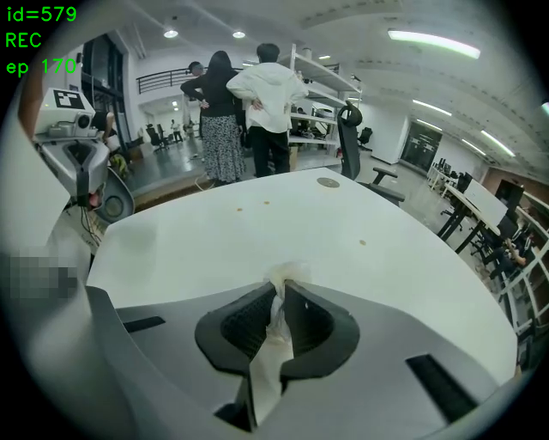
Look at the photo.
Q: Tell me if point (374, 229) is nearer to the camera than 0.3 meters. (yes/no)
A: yes
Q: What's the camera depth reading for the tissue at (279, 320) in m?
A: roughly 0.096 meters
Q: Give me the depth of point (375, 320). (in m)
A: roughly 0.094 meters
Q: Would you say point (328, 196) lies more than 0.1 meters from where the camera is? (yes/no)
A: yes
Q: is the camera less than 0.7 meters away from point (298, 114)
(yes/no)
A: no
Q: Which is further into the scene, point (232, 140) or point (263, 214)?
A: point (232, 140)
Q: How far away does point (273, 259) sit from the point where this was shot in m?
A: roughly 0.141 meters
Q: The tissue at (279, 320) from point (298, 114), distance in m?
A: roughly 2.100 meters
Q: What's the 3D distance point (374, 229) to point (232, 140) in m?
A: roughly 1.412 meters
